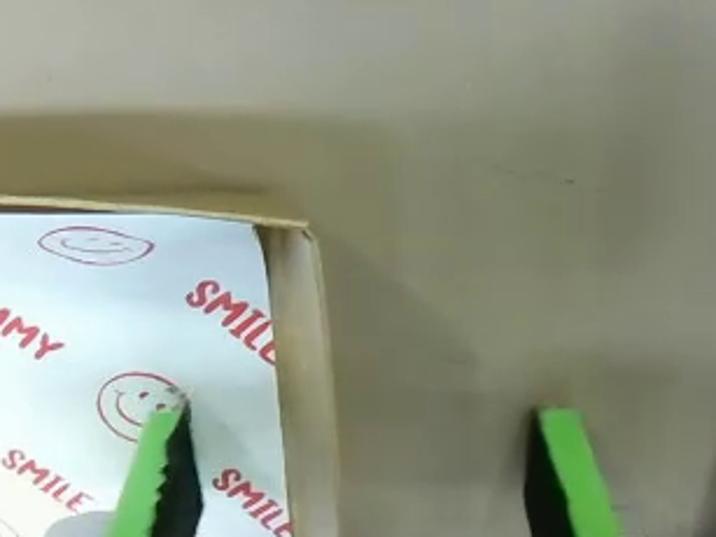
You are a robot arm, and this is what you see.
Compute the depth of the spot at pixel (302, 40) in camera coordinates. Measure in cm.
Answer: Estimated at 12 centimeters.
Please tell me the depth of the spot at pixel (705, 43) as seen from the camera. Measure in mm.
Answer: 120 millimeters from the camera.
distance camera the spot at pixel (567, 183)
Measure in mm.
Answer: The depth is 132 millimeters.
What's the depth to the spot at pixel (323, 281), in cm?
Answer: Around 14 centimeters.
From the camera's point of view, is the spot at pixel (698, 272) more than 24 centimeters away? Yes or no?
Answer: no
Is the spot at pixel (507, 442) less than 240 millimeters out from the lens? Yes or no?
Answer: yes
